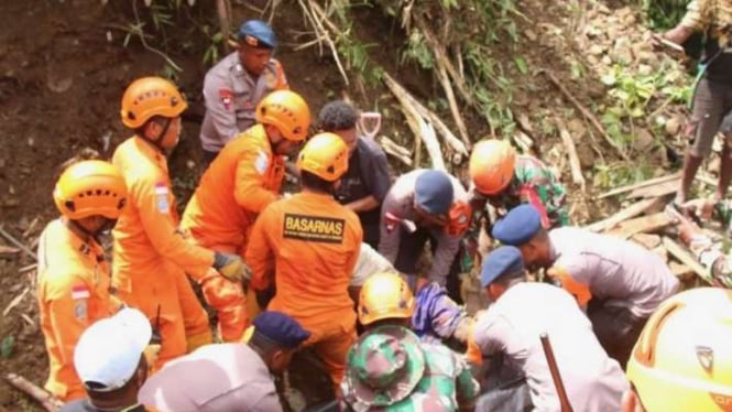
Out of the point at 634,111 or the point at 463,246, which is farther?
the point at 634,111

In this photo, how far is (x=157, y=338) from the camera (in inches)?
197

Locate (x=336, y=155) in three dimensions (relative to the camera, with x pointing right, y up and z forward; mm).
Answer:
(-171, 289, 5258)

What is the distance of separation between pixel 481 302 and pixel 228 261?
2130mm

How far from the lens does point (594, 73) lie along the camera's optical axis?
902cm

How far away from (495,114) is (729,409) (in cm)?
640

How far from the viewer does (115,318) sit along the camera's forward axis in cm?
379

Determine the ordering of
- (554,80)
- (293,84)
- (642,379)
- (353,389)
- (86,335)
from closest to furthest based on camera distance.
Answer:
(642,379) → (86,335) → (353,389) → (293,84) → (554,80)

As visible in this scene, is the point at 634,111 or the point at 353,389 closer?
the point at 353,389

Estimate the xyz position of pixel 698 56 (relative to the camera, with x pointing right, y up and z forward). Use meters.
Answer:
(2.58, 1.16, 7.07)

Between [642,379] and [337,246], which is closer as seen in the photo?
[642,379]

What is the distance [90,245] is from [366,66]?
3617 millimetres

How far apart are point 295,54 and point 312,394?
295cm

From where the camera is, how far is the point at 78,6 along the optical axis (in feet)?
22.6

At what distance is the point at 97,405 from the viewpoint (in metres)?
3.66

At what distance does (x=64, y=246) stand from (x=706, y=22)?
4.94m

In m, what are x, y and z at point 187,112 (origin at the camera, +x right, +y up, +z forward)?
(-1.36, 0.71, 6.95)

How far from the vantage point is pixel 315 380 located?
6.03m

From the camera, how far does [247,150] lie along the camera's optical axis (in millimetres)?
5512

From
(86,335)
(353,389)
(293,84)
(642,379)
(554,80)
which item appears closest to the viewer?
(642,379)

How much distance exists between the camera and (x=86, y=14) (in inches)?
271

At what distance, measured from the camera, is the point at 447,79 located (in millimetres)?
7914

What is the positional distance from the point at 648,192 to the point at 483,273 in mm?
3299
